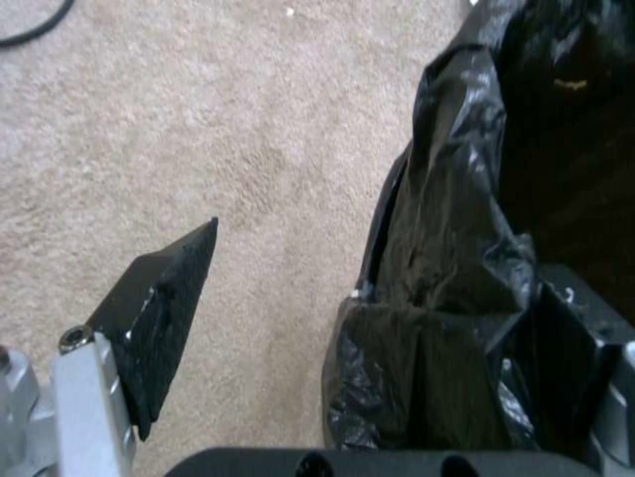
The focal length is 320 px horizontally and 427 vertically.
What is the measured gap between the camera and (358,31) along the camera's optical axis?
0.471 meters

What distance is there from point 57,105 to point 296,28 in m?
0.298

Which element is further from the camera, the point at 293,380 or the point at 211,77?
the point at 211,77

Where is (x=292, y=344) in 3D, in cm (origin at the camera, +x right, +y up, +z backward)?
(-2.5, -8.3, -33.5)

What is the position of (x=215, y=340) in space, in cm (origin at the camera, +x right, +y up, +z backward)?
(-10.0, -7.7, -32.1)

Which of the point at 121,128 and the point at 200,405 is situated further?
the point at 121,128

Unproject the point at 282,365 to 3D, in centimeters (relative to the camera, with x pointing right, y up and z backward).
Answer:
(-3.5, -9.7, -32.8)

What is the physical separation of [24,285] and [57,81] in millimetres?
180

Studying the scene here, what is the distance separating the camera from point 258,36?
1.427 feet

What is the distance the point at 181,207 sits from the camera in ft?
1.152

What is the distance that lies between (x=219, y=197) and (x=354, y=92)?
0.211 meters

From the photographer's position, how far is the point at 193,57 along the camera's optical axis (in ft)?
1.334

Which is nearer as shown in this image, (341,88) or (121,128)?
(121,128)

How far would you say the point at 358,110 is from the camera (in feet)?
1.416

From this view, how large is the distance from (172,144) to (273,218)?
0.133 meters

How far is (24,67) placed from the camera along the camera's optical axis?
0.360 metres

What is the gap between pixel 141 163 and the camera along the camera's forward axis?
0.355 metres

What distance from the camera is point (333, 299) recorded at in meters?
0.356

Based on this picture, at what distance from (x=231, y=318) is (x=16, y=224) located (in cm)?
21.9

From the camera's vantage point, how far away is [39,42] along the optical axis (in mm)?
372

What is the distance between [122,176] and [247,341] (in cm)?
19.1
